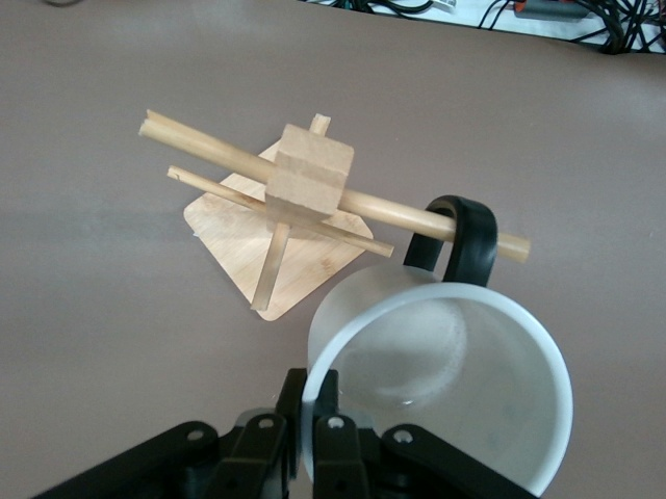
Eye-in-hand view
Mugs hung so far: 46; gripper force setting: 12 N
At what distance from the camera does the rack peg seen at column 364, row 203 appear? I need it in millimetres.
169
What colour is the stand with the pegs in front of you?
It is a light tan wood colour.
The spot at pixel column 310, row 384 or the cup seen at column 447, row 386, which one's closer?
spot at pixel column 310, row 384
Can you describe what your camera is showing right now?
A black gripper holds the rim of a white mug with its dark handle looped over a peg of a wooden rack, on a plain grey-brown surface with some cables at the top edge.
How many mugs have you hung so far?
46 mugs
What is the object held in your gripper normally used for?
Drinking
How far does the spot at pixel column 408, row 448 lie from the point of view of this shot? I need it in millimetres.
104
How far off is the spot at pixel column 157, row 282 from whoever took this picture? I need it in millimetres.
451
